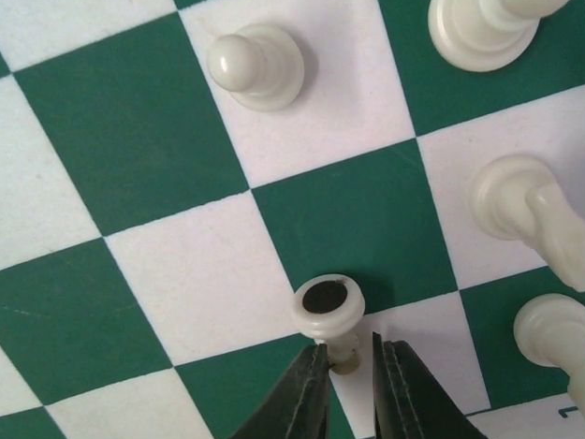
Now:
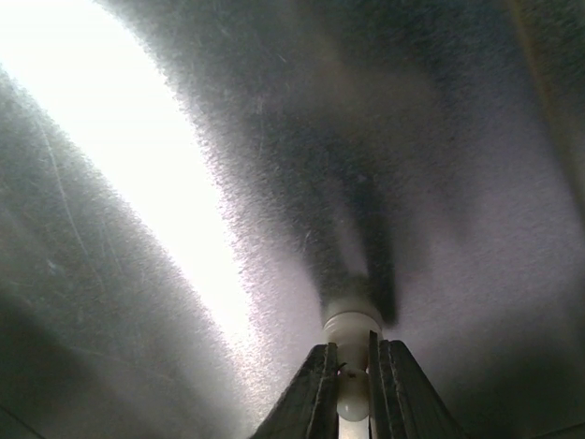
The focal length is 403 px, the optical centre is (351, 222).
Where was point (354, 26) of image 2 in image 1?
out of view
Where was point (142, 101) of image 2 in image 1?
out of view
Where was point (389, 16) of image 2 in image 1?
out of view
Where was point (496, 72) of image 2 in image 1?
out of view
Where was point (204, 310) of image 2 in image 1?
out of view
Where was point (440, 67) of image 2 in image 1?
out of view
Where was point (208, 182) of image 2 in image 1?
out of view
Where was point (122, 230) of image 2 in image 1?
out of view
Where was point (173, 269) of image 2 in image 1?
out of view
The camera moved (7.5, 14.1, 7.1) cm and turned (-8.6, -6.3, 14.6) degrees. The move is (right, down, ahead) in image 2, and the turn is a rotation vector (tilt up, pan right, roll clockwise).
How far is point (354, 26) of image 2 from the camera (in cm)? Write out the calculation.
Same point in image 1: out of view, so can't triangulate
Depth ~ 7.6 cm
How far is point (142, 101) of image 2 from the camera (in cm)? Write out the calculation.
Same point in image 1: out of view, so can't triangulate
Depth ~ 8.2 cm
